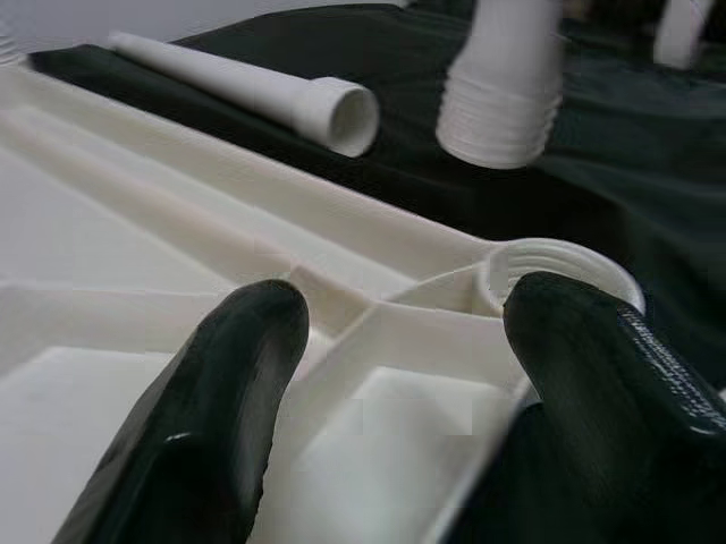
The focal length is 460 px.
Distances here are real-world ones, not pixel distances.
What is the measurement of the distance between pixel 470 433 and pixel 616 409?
0.279 ft

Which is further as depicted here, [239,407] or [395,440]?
[395,440]

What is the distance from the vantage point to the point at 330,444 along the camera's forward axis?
14.5 centimetres

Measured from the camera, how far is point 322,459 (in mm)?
141

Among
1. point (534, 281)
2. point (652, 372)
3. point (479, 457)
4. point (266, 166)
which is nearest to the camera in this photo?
point (652, 372)

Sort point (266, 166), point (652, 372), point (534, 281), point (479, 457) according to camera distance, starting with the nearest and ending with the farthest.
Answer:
point (652, 372) < point (534, 281) < point (479, 457) < point (266, 166)

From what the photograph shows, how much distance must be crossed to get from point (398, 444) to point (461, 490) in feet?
0.076

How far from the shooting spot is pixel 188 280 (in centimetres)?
20.3

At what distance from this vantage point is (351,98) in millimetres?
281

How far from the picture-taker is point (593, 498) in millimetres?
69

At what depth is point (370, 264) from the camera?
0.208 m

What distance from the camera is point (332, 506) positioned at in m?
0.130

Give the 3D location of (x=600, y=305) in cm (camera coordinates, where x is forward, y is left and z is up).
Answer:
(7.4, -3.7, -0.5)

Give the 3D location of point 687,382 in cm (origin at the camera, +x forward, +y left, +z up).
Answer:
(6.0, -4.2, -1.5)

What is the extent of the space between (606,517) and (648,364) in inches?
0.93

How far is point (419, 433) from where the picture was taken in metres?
0.146

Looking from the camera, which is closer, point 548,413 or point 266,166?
point 548,413

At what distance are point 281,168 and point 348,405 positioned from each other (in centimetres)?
13.1

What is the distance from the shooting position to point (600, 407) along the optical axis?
0.068m

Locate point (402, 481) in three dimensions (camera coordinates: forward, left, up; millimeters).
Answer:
(134, -9, -61)

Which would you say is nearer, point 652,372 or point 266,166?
point 652,372
